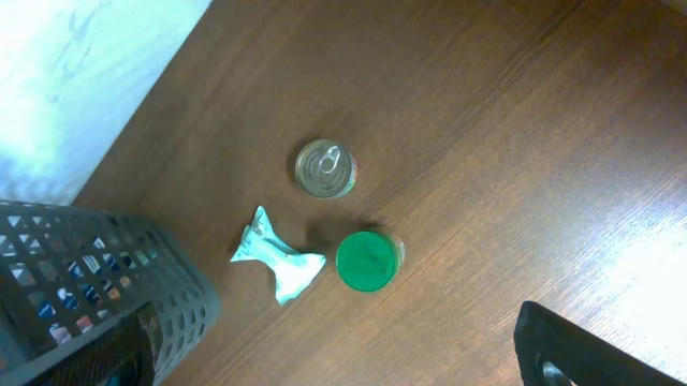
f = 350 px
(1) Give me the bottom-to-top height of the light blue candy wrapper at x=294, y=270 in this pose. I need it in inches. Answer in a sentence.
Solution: The light blue candy wrapper at x=294, y=270 stands 1.8 in high.
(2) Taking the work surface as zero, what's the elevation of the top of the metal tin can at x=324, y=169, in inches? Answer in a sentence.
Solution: Measured up from the work surface, the highest point of the metal tin can at x=324, y=169 is at 1.3 in.
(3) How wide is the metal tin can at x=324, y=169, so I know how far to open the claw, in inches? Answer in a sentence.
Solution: To fit around the metal tin can at x=324, y=169, the fingers should spread 3.2 in.
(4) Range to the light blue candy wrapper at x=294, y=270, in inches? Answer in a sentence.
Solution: Judging by eye, the light blue candy wrapper at x=294, y=270 is 17.6 in from the camera.
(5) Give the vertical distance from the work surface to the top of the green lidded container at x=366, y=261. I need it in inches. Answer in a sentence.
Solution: The top of the green lidded container at x=366, y=261 is 3.3 in above the work surface.
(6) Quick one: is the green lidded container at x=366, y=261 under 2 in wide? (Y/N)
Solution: N
